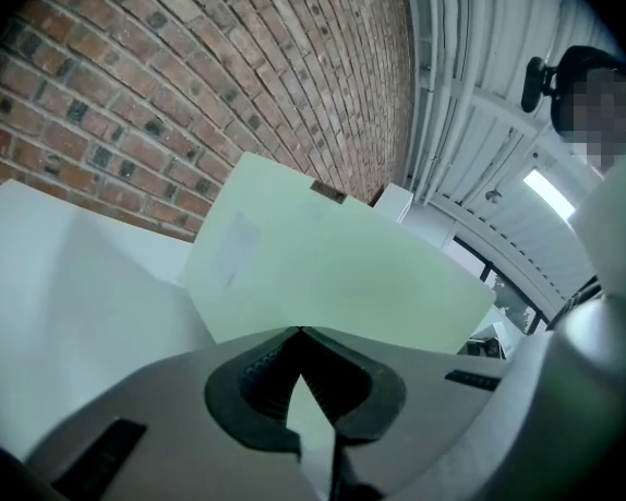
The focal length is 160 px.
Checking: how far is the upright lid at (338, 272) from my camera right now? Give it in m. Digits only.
0.133
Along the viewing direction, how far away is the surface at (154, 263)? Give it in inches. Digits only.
10.1
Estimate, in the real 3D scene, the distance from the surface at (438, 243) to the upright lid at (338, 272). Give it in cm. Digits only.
304.1
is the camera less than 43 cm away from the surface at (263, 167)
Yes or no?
Yes.
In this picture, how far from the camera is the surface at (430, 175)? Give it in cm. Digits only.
184.1
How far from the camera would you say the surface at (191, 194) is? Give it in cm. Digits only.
37.0
